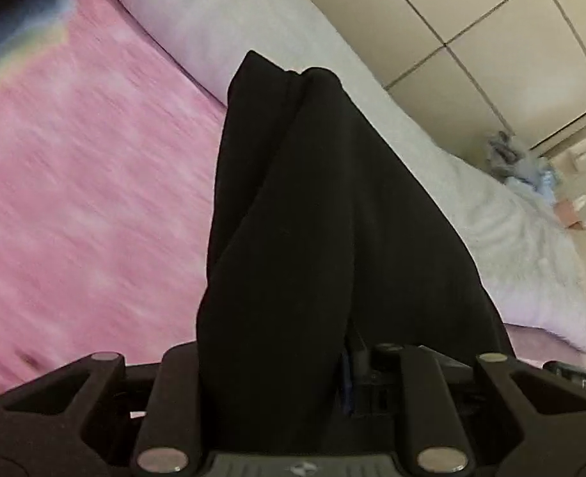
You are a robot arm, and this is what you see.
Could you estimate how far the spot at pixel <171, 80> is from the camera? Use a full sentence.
The range from the camera to the spot at pixel <171, 80> is 89.7 cm.
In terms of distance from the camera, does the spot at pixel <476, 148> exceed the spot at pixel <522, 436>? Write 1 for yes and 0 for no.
1
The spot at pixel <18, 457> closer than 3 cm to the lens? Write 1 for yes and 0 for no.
0
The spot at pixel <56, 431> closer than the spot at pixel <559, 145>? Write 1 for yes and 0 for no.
1
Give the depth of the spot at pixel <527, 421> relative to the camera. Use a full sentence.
The range from the camera to the spot at pixel <527, 421> is 6.7 cm.
